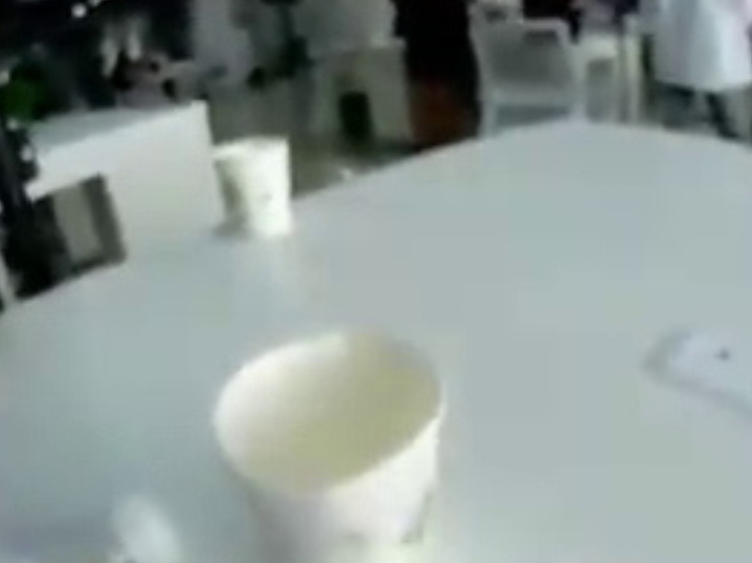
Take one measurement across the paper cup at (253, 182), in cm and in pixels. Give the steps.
Actual size: about 9.0 cm
Edge pixels: (253, 138), (253, 235)
Size in the image = 235 - 138 = 97 px
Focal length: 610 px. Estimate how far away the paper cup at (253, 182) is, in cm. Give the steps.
Distance = focal length * actual size / size in the image = 610 * 9.0 / 97 = 56.6 cm
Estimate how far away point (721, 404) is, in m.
0.248
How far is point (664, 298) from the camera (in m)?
0.346
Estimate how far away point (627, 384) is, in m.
0.278
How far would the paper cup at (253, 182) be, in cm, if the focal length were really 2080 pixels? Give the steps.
Distance = focal length * actual size / size in the image = 2080 * 9.0 / 97 = 193.0 cm
